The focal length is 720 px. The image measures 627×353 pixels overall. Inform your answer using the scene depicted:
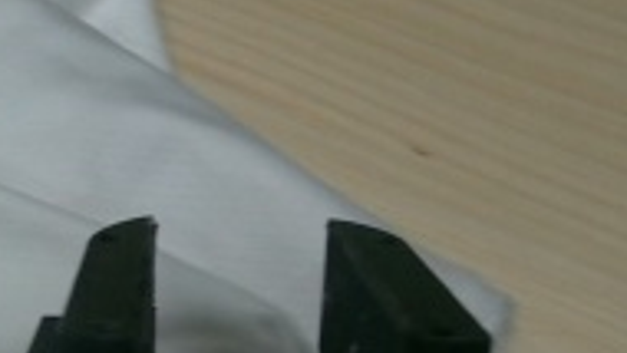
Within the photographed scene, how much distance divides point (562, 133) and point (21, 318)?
0.15m

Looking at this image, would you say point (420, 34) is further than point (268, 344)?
Yes

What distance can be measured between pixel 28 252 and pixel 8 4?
85 millimetres

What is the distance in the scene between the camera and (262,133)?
0.635 feet

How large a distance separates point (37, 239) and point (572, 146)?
142mm

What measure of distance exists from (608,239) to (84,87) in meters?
0.14

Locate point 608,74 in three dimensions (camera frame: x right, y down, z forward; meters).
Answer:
(0.082, -0.028, 0.226)

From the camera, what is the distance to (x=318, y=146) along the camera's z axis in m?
0.19

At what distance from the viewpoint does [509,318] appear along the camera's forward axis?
17.3 centimetres

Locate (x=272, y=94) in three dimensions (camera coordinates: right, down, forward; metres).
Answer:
(-0.012, -0.023, 0.203)

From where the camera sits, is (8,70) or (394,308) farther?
(8,70)

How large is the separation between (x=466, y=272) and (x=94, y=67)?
0.11 meters

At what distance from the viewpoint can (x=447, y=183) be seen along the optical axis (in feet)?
0.64

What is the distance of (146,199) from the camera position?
0.17 meters

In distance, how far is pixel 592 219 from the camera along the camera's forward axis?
194mm

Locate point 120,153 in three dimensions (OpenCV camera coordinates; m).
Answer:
(-0.050, -0.006, 0.182)

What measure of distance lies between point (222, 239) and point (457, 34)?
3.96 inches

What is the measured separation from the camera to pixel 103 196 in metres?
0.17

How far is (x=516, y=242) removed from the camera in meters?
0.19

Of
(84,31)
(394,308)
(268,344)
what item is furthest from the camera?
(84,31)

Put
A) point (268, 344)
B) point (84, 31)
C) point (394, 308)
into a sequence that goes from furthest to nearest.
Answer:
point (84, 31), point (268, 344), point (394, 308)

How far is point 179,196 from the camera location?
0.581ft

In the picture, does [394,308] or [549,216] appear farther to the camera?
[549,216]
